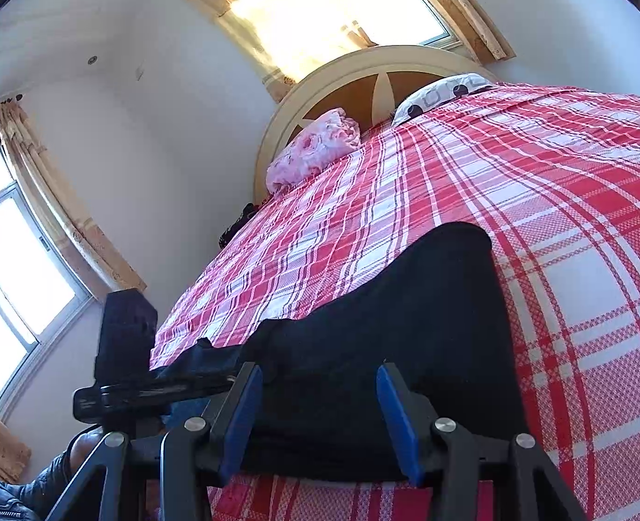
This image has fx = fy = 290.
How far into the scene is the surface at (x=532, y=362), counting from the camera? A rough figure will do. 10 cm
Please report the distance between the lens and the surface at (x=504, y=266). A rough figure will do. 16 cm
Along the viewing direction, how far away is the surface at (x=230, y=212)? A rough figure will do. 218 cm
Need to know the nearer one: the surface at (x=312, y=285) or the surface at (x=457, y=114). the surface at (x=312, y=285)
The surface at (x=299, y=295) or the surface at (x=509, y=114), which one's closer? the surface at (x=299, y=295)
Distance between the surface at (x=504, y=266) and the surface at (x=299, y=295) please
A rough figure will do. 27 cm
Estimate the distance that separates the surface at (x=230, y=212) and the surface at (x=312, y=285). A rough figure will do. 198 cm
